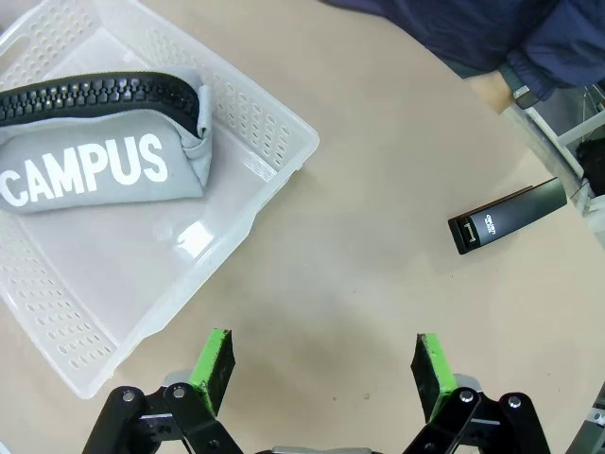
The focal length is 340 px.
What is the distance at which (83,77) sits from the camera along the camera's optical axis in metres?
0.15

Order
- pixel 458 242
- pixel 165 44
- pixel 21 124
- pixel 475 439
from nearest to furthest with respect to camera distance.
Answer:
pixel 475 439, pixel 21 124, pixel 165 44, pixel 458 242

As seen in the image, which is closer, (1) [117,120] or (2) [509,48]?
(1) [117,120]

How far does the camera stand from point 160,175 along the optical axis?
0.22 m

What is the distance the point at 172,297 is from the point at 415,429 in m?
0.23

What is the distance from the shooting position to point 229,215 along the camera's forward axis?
0.849 feet

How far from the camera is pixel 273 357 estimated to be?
24.6 cm

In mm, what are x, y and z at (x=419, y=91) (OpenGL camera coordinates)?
(113, 141, -303)

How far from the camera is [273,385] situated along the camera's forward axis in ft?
0.80

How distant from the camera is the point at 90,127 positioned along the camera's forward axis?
0.18m

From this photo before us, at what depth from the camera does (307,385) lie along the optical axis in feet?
0.81

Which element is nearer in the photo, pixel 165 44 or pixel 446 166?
pixel 165 44

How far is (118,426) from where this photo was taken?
7.3 cm

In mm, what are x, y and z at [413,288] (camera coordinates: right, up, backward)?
(90, -44, -268)

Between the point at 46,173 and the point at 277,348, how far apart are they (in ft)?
0.71

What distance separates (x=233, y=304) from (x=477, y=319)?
21.0cm

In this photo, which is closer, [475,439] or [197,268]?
[475,439]

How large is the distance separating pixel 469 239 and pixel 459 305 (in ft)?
0.19

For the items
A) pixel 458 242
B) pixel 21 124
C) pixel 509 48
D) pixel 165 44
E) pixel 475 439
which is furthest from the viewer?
pixel 509 48

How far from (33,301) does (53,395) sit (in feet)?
0.35

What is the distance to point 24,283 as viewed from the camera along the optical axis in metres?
0.18

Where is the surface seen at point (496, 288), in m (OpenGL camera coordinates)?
(0.178, -0.050, -0.278)

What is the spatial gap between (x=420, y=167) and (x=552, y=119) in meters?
1.76
